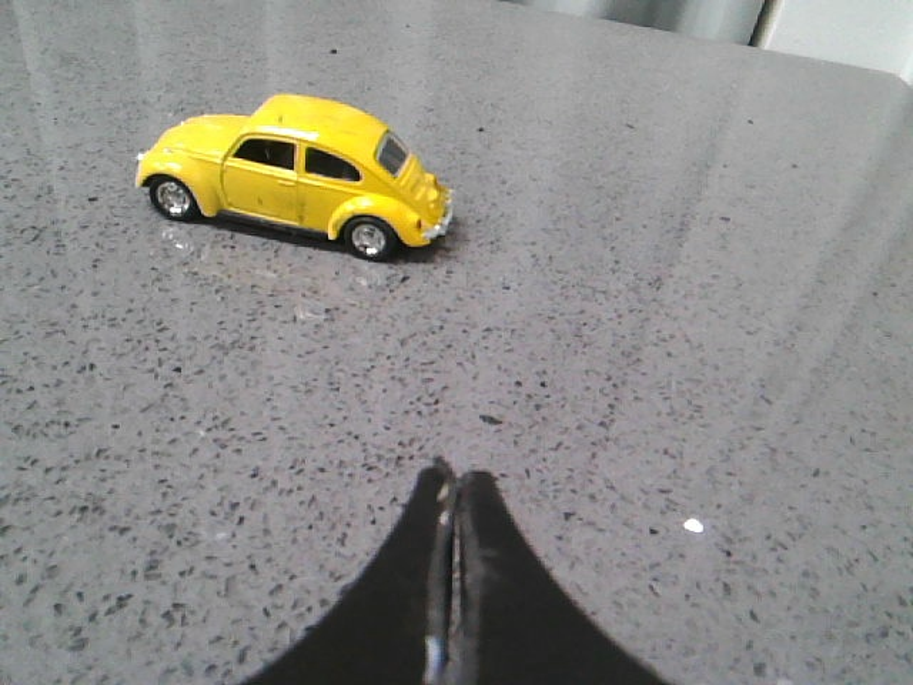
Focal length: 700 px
Operator: How much length does the yellow beetle have in centimeters?
Robot: 10.5
Operator: Do you know how wide the yellow beetle is in centimeters?
Robot: 4.6
Operator: Please tell me the depth of the yellow beetle as seen from the camera. [centimeters]
Robot: 23.2
